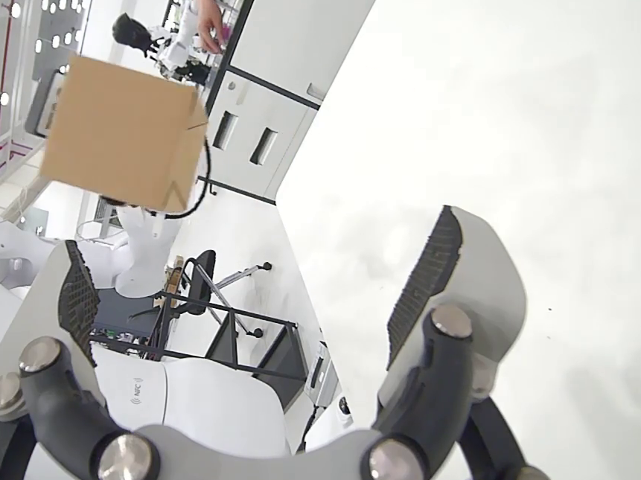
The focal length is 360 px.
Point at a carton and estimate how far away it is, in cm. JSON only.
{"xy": [124, 136], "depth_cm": 22.0}
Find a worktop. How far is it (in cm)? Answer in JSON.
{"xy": [552, 103], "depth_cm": 31.5}
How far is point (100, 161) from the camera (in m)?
0.221
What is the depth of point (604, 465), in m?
0.204
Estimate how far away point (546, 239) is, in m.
0.288
